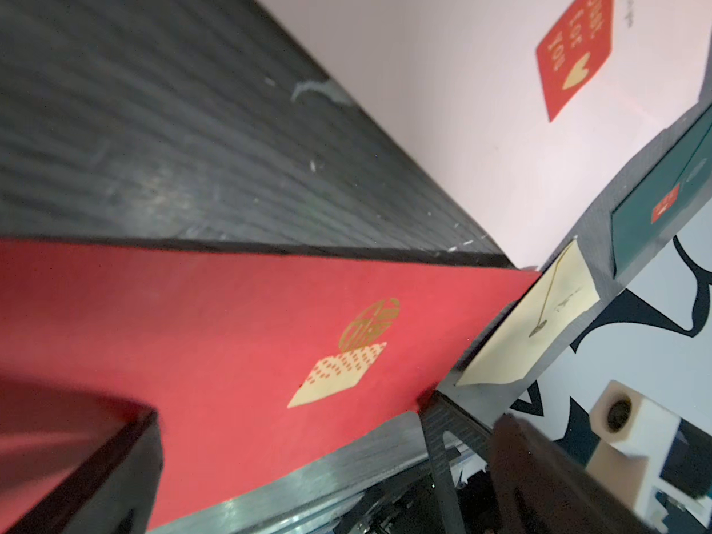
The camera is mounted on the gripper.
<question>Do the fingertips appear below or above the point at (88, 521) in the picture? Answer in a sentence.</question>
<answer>The fingertips appear above the point at (88, 521) in the picture.</answer>
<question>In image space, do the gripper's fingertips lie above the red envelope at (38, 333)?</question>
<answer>No.</answer>
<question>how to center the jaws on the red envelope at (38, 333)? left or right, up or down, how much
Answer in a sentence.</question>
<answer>Move the gripper 4.7 cm to the left and 4.4 cm up.</answer>
